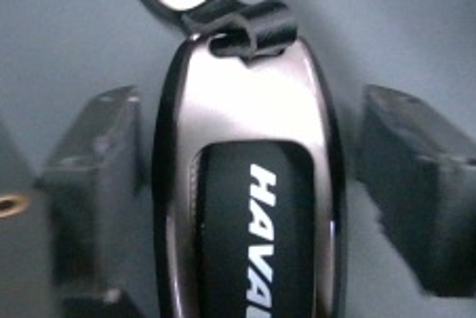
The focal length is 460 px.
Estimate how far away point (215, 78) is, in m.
0.088
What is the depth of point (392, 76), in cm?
11.7
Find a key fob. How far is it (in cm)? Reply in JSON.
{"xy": [247, 163], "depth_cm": 8.5}
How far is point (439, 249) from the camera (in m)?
0.068
